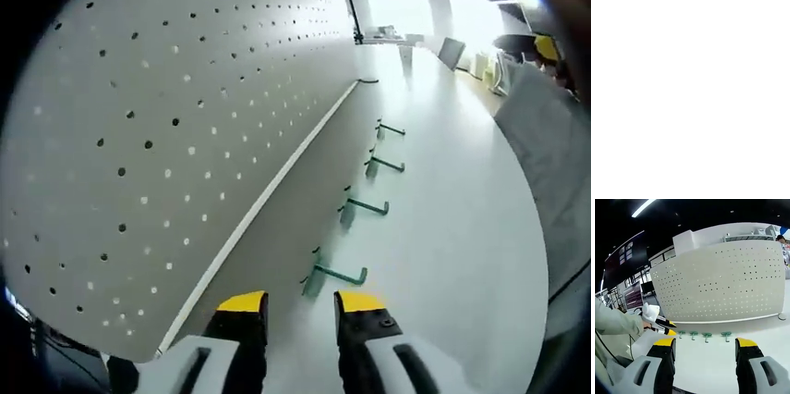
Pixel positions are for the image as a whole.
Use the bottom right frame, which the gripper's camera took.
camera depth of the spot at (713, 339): 12.4 in
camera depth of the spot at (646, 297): 101.3 in
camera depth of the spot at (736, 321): 14.7 in
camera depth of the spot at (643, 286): 101.7 in
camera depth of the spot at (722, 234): 83.2 in
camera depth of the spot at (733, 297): 13.6 in
